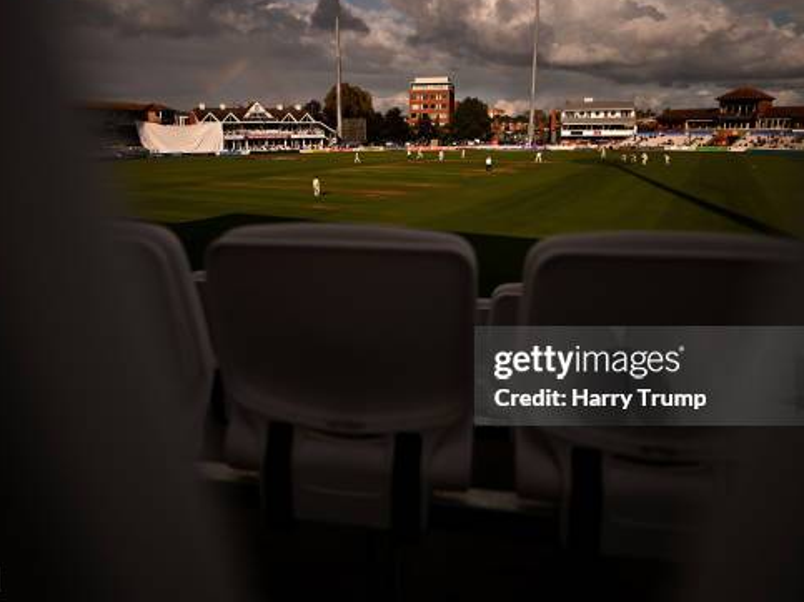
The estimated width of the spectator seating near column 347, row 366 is 0.414 metres.
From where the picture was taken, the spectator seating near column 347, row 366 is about 1.092 metres away.
